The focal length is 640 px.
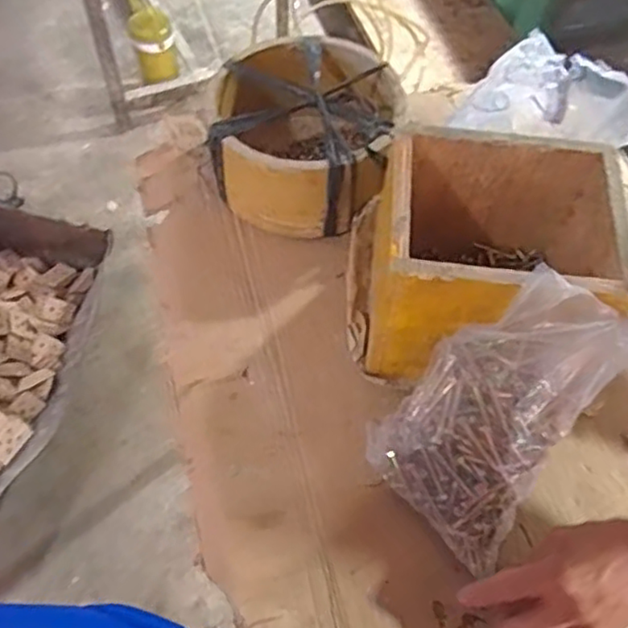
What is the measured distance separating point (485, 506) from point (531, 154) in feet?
1.111

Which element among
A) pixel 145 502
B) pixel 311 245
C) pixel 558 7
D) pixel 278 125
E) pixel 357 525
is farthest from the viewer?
pixel 558 7

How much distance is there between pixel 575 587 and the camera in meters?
0.459

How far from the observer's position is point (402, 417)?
591 mm

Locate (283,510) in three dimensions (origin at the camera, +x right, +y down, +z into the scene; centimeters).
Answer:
(-2.9, 18.5, 58.8)

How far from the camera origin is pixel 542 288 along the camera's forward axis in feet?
1.697

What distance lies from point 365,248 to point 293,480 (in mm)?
292

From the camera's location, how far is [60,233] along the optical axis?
1572 millimetres

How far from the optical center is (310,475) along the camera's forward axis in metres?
0.606

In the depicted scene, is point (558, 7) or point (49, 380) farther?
point (558, 7)

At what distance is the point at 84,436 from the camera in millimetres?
1470

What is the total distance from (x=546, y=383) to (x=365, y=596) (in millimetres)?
243

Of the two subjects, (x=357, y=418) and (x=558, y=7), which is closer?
(x=357, y=418)

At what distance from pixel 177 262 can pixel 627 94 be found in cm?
54.9

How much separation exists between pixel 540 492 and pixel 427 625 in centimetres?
17.6

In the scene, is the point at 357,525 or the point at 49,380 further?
the point at 49,380

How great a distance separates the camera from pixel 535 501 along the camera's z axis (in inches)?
23.95

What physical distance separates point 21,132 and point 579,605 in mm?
2082

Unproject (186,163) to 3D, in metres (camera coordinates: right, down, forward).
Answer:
(-0.162, -0.188, 0.844)

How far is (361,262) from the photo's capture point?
0.743m

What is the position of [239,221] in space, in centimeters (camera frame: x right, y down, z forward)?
(-8.9, -10.7, 78.8)

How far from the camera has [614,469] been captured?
63.2 cm

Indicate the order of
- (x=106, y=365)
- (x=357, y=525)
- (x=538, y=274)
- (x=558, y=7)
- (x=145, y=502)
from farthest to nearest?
(x=558, y=7) > (x=106, y=365) > (x=145, y=502) > (x=357, y=525) > (x=538, y=274)
